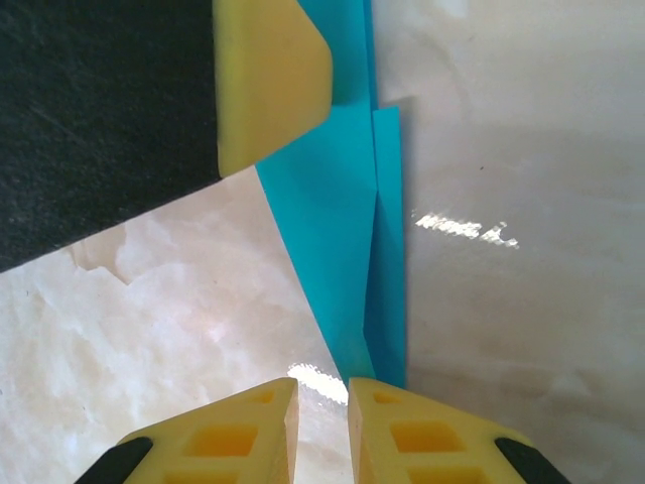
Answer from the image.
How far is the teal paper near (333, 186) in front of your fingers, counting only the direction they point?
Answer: 28 mm
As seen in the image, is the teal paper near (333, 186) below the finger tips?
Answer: no
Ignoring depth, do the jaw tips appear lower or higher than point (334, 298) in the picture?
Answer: lower
